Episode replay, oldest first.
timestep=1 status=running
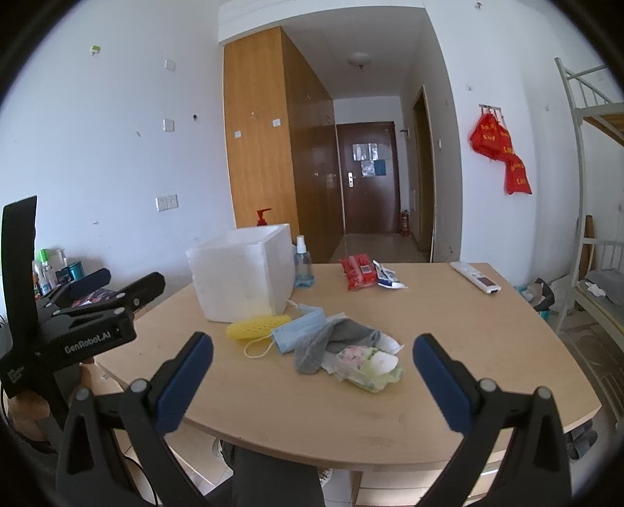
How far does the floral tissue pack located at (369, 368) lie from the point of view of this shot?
About 0.268 m
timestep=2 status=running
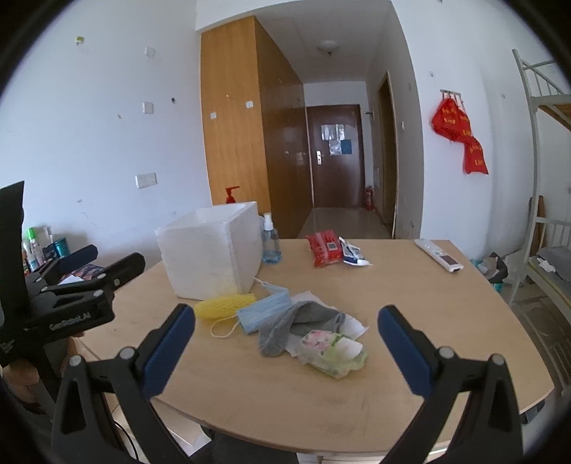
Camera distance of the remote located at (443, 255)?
About 0.448 m
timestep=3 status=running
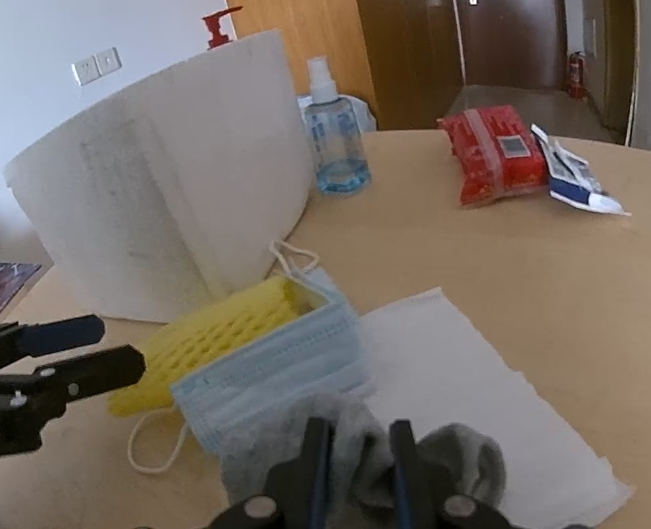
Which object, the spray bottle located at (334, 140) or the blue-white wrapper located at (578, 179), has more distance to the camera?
The spray bottle
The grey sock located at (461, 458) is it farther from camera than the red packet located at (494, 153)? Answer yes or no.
No
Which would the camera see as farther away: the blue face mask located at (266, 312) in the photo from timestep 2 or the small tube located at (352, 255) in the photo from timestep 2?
The small tube
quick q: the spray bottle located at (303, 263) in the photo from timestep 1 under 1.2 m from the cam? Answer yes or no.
Yes
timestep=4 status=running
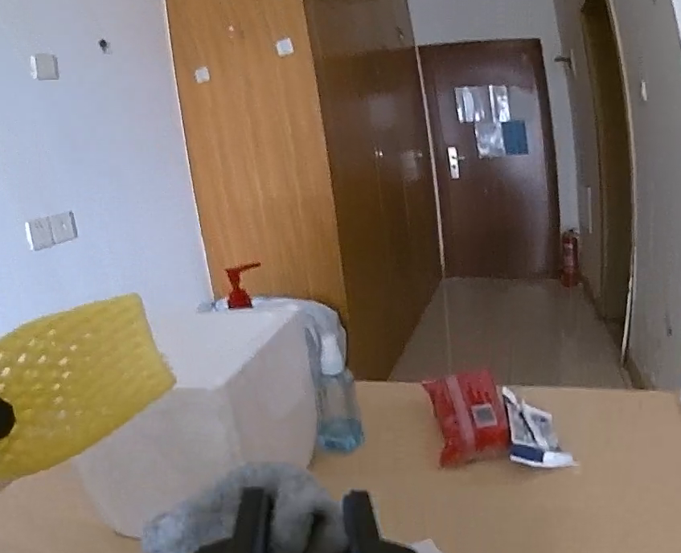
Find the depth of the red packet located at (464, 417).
About 0.461 m
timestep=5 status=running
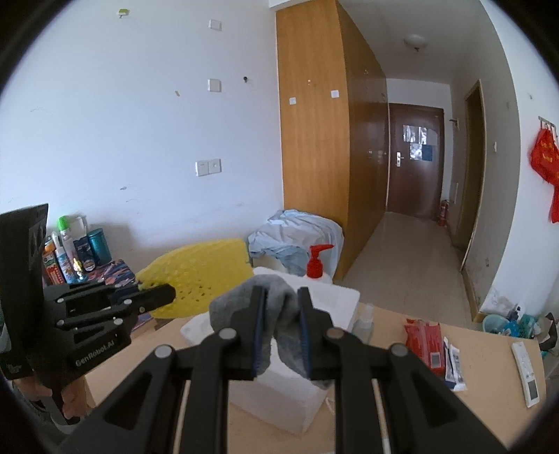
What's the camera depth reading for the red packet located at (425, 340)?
About 0.289 m
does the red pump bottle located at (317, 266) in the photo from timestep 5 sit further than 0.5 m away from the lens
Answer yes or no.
No
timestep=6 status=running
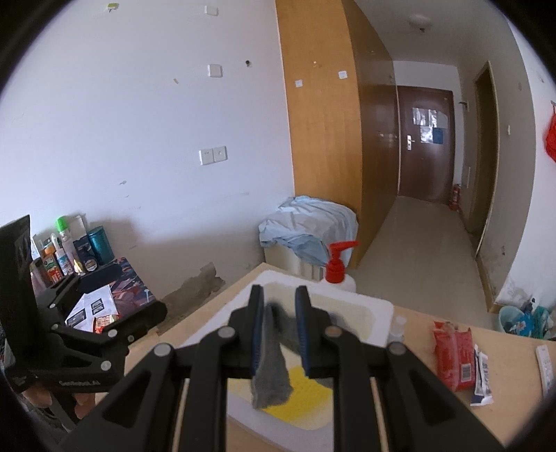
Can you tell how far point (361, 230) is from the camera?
About 1.623 m
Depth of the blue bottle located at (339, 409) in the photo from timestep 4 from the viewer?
About 0.490 m
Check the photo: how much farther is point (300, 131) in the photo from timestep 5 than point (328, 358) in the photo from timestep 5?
About 1.466 m
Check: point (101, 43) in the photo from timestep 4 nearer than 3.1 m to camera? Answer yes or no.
Yes
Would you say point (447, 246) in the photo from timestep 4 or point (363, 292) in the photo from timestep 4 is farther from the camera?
Point (447, 246) in the photo from timestep 4
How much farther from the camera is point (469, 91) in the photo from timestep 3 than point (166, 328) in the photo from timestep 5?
2.827 m
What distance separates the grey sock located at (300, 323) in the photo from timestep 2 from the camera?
About 0.311 m
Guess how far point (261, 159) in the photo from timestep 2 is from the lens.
About 1.720 m
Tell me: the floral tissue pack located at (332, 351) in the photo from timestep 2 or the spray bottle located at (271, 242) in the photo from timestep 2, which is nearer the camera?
The floral tissue pack
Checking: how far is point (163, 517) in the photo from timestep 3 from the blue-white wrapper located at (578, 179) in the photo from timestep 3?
About 0.358 m
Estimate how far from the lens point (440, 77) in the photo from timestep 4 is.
About 3.806 m
